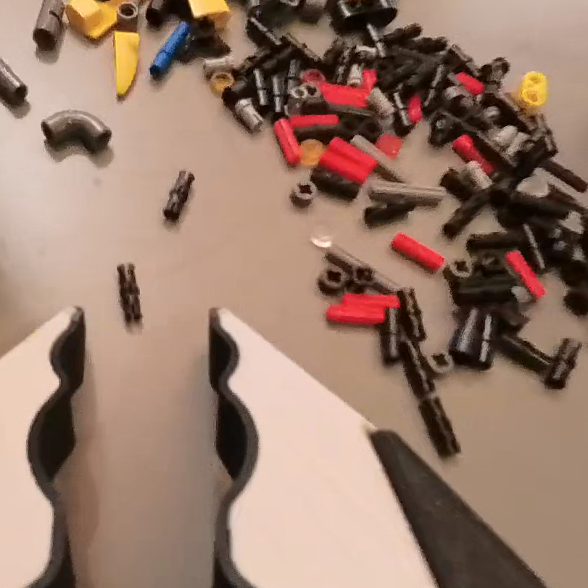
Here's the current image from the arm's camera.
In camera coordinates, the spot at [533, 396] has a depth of 18.3 cm.
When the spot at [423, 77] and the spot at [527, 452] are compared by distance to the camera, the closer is the spot at [527, 452].
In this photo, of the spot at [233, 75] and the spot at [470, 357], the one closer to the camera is the spot at [470, 357].
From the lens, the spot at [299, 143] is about 20.5 cm away.
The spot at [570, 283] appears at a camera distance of 20.6 cm.
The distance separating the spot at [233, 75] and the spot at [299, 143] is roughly 3.4 cm.
